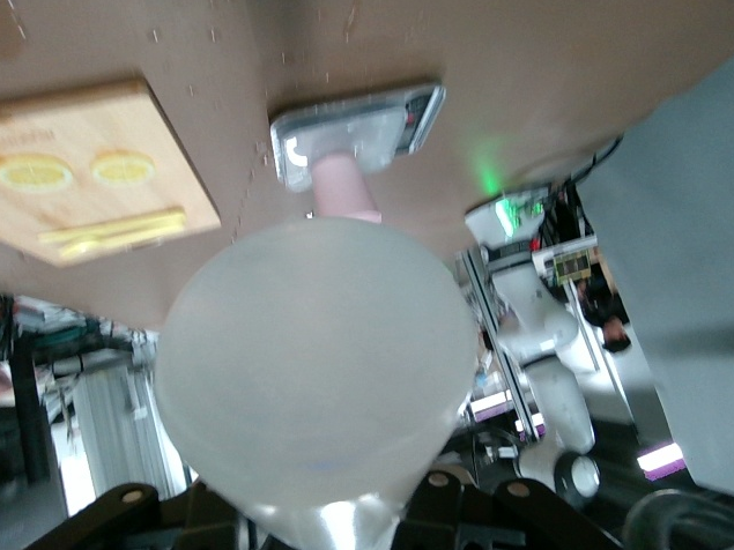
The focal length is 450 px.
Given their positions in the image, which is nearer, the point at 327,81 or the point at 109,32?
the point at 109,32

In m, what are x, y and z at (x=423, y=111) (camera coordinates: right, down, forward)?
(0.068, -0.195, 0.533)

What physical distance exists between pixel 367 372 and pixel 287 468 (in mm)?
22

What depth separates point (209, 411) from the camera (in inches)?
3.10

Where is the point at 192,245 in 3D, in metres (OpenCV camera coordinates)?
(-0.304, -0.051, 0.779)

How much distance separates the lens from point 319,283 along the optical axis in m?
0.09

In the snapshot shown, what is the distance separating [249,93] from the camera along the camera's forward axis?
43.8 centimetres

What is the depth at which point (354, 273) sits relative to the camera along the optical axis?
0.314 ft

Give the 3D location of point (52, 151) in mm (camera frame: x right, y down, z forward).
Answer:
(-286, -112, 405)

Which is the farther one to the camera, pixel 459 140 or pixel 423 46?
pixel 459 140

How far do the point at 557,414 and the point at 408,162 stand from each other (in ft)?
2.29

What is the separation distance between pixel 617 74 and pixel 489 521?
0.73 meters

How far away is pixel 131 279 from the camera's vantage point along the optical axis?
842mm

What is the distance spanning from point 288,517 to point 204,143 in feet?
1.60

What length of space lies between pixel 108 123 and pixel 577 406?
3.461 feet

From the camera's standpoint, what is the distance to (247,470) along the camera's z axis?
7.4 centimetres

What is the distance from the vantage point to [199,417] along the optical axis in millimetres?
78

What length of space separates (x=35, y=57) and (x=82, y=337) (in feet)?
3.20

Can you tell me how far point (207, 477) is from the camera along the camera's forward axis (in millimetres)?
75

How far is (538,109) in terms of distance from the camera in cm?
68.4

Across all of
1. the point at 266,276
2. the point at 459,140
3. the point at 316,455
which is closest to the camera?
the point at 316,455

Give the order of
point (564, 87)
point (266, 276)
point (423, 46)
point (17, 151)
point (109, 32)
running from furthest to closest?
point (564, 87) > point (423, 46) > point (17, 151) > point (109, 32) > point (266, 276)
